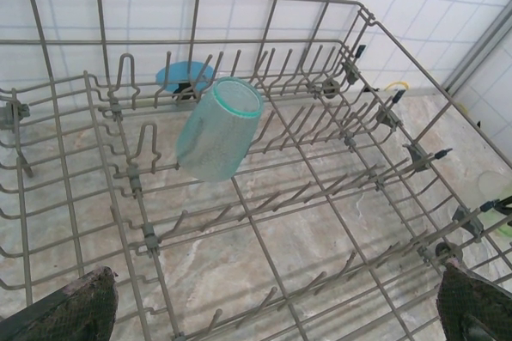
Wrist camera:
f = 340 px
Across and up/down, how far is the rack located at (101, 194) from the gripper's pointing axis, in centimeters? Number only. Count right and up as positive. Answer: (-20, -13)
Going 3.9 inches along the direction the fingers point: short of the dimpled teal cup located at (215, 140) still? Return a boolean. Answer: True
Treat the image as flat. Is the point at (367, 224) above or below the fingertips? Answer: Above
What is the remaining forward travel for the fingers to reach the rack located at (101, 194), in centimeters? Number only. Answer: 26
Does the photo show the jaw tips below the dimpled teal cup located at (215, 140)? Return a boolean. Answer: True
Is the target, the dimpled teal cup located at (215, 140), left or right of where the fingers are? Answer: left
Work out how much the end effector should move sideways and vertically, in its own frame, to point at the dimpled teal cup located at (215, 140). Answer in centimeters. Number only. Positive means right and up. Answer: (-6, -6)
